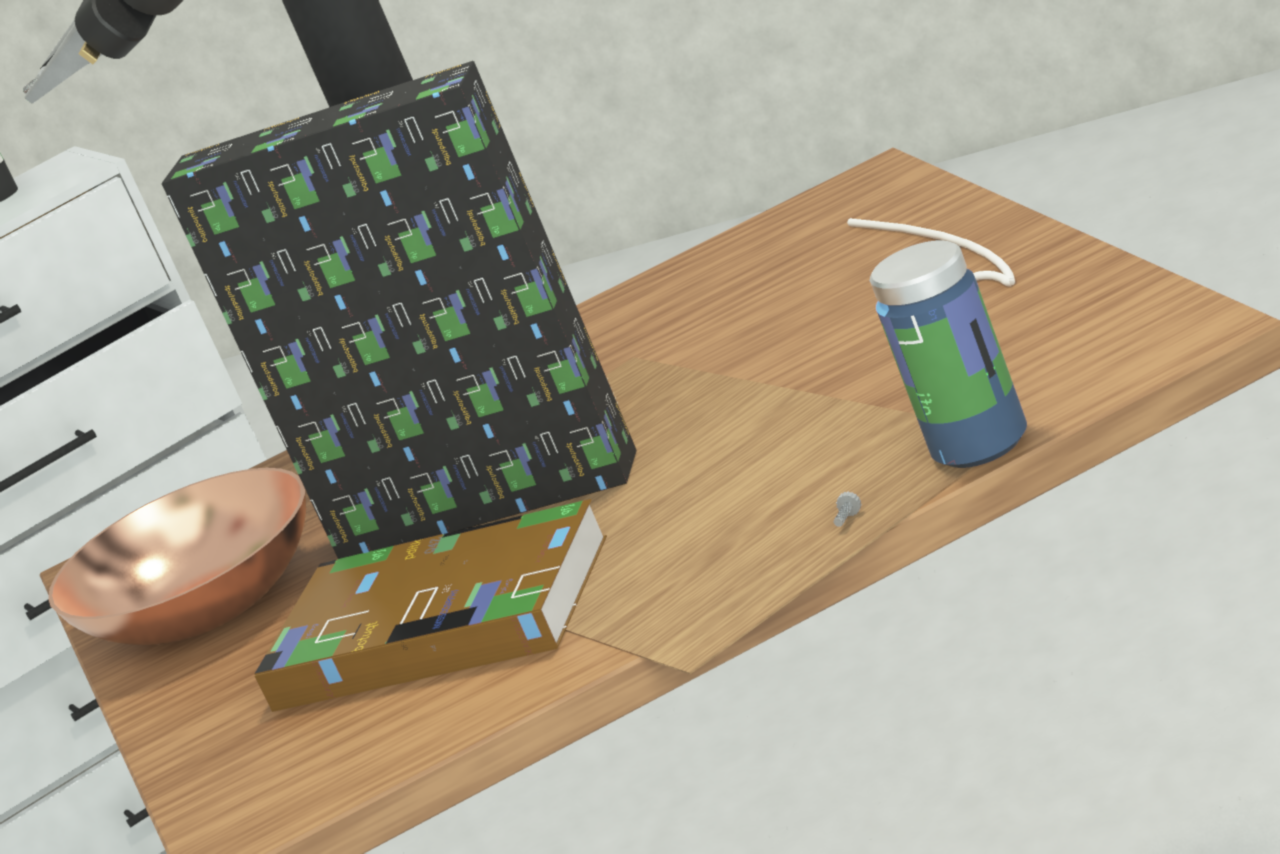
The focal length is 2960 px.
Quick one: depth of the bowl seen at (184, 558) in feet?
6.7 ft
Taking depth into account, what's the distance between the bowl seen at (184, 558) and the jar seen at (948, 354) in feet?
2.0 ft
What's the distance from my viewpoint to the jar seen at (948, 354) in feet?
5.6 ft
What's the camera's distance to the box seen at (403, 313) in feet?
6.1 ft
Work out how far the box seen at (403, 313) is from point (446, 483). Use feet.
0.4 ft
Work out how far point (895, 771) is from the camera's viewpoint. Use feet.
10.4 ft
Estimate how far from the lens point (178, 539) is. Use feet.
6.7 ft
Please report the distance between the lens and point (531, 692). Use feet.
5.6 ft
